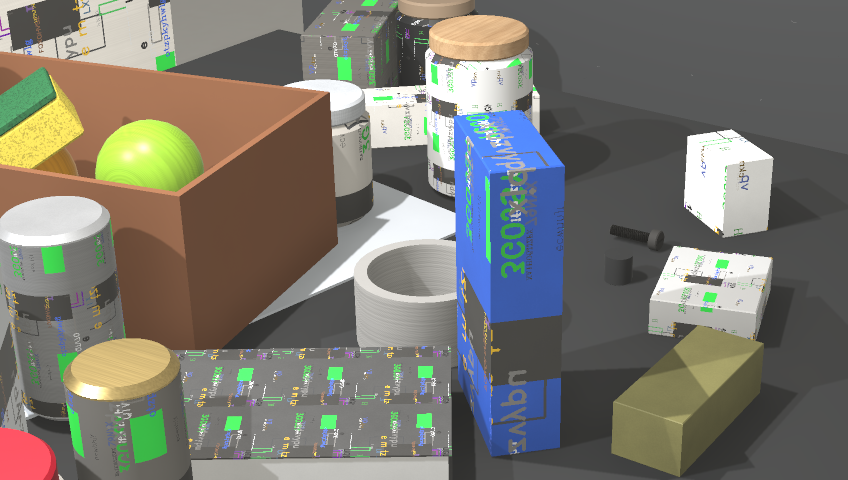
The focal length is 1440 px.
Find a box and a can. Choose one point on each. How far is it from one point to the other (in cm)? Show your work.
Box: at (509, 279), depth ~ 77.6 cm
Can: at (58, 291), depth ~ 82.4 cm
Gap in the image plane ~ 25.5 cm
Depth gap = 82.4 - 77.6 = 4.8 cm
Straight-line distance = sqrt(gap in the image plane**2 + depth gap**2) = sqrt(25.5**2 + 4.8**2) = 25.9 cm
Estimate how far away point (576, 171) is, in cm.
120.4
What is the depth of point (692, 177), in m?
1.11
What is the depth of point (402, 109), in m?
1.25
